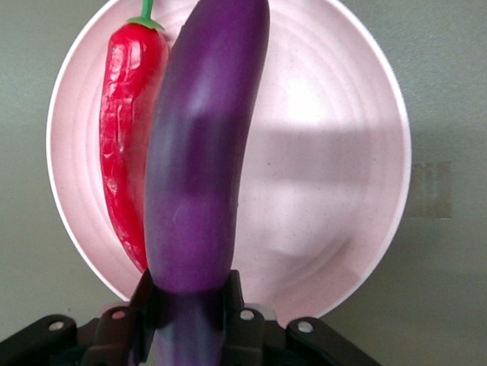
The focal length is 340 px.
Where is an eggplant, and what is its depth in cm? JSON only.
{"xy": [207, 92], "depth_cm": 11.2}
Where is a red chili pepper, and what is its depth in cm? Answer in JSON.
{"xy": [138, 49], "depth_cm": 17.3}
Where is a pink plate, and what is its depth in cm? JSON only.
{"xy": [325, 175], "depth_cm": 17.7}
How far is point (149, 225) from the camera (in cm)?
13.1
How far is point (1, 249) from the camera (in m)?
0.262
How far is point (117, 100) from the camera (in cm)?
17.8
